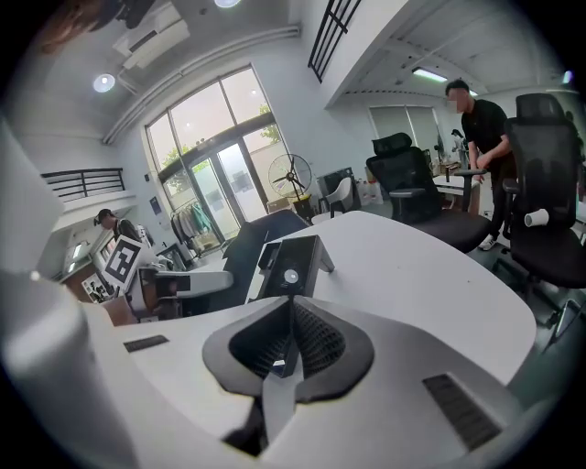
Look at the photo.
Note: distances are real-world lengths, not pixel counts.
need distance point <327, 119> to point <203, 196>
11.8 ft
Estimate the camera's range to point <203, 196>.
10.4 ft
Work out whether point <341, 173> or point <347, 127> is the more distant one.
point <347, 127>
Check which of point <327, 119> and point <245, 238> is farther from the camera.
point <327, 119>
How far does the camera sit from point <357, 226>?
1.3 ft
How far into the scene is point <260, 156>, counting from the camera?
10.0 ft
